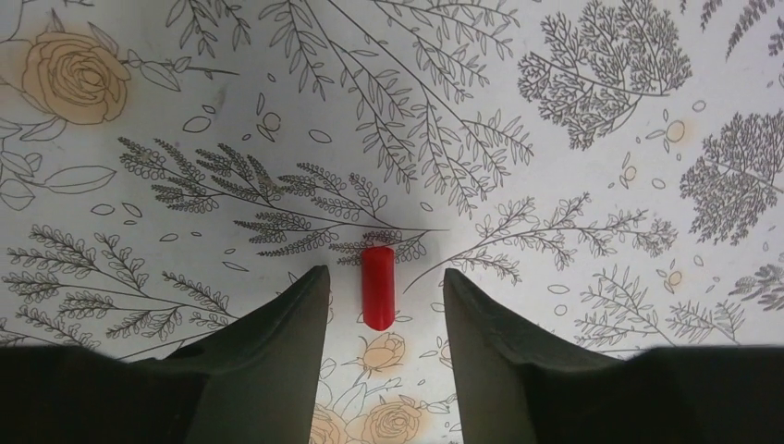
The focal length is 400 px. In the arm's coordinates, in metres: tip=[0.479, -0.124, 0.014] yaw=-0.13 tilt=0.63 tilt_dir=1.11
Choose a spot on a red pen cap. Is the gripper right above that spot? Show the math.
Red pen cap: at (377, 288)
Where the gripper would land: (386, 273)
Offset right in the picture ~ -0.003 m
Offset up in the picture ~ -0.005 m
Picture right, in the arm's axes = (cos(yaw), sin(yaw)) = (cos(-0.13), sin(-0.13)) = (0.992, -0.130)
Picture up, in the arm's axes = (-sin(yaw), cos(yaw)) = (0.130, 0.992)
Move = offset right * picture right + offset up * picture up = -0.003 * (0.992, -0.130) + (-0.005) * (0.130, 0.992) = (-0.004, -0.005) m
Target = tip + move = (0.479, -0.124) + (-0.004, -0.005) = (0.475, -0.129) m
Length of the move = sqrt((-0.004)**2 + (-0.005)**2) = 0.006 m
Lined up (within 0.02 m)? 0.006 < 0.02, so yes
